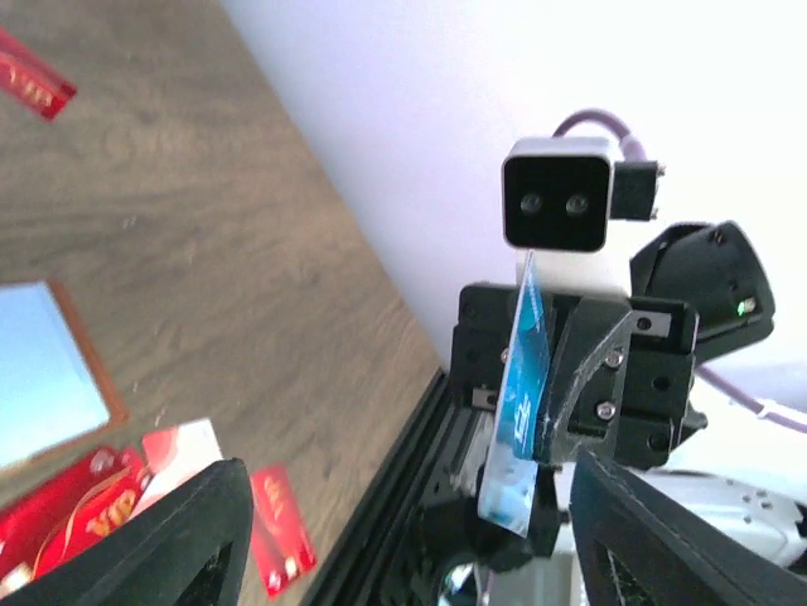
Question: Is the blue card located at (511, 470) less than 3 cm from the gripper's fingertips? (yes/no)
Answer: No

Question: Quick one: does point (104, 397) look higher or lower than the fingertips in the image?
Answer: Higher

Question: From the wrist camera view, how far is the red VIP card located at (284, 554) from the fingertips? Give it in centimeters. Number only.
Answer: 32.6

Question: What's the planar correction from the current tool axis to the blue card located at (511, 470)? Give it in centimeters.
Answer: right: 2.7; down: 2.6

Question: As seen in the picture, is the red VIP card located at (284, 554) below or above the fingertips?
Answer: Below

